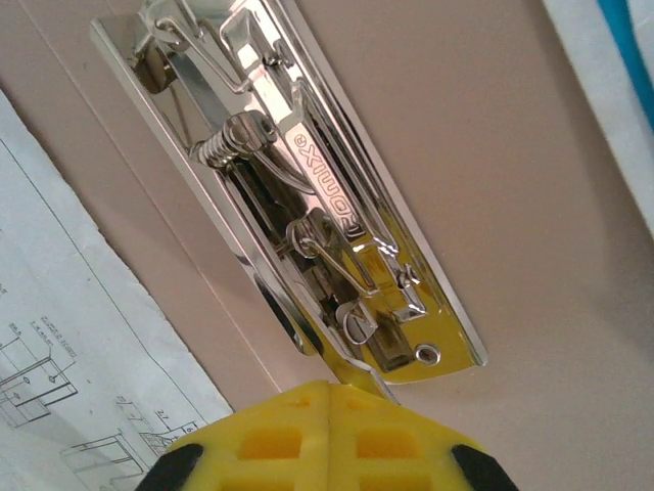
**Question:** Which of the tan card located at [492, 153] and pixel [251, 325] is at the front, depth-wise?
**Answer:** The tan card located at [492, 153]

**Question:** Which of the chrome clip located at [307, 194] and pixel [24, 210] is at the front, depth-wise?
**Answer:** The chrome clip located at [307, 194]

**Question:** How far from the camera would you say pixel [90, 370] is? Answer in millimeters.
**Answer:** 150 millimeters

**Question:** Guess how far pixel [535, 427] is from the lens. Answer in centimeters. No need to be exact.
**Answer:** 9 centimeters

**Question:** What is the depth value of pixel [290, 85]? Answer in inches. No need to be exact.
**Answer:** 3 inches

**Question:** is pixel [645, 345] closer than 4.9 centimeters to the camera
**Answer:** No

